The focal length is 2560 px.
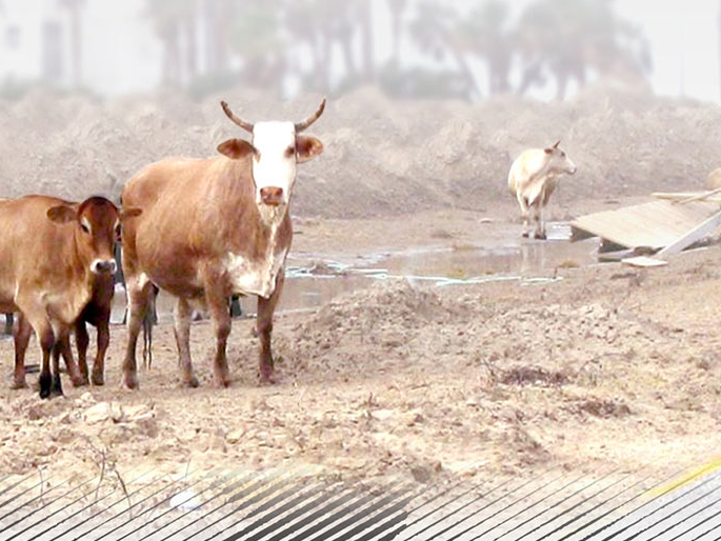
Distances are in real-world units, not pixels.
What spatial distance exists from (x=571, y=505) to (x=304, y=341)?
265 inches

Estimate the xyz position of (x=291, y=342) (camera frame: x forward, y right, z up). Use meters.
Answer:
(16.81, -0.46, -0.47)

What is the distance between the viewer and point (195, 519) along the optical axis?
9.67 meters

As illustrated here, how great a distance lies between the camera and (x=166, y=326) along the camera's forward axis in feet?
65.9

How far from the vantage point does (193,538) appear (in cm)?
936

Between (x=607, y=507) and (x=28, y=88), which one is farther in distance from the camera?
(x=28, y=88)

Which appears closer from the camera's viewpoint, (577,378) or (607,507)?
(607,507)

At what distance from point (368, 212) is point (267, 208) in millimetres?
25812

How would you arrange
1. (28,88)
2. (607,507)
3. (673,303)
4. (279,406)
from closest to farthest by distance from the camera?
(607,507)
(279,406)
(673,303)
(28,88)

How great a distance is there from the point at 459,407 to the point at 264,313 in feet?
8.51

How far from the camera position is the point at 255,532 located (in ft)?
31.1

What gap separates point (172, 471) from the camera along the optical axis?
1064cm

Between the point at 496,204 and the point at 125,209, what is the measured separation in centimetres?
2943

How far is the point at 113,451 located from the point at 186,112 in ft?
113

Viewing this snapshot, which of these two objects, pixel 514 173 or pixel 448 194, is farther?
pixel 448 194

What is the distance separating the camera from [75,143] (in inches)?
1703

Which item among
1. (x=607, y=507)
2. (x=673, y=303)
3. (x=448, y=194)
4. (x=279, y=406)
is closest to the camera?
(x=607, y=507)

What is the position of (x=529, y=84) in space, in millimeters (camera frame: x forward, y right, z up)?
(61528, 4084, 4477)

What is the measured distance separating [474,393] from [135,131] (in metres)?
33.4

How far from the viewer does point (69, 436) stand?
1122cm

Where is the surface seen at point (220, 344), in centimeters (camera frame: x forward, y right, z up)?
(1468, -80, -43)

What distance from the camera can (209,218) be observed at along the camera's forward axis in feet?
48.9

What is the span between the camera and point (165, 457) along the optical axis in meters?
10.9
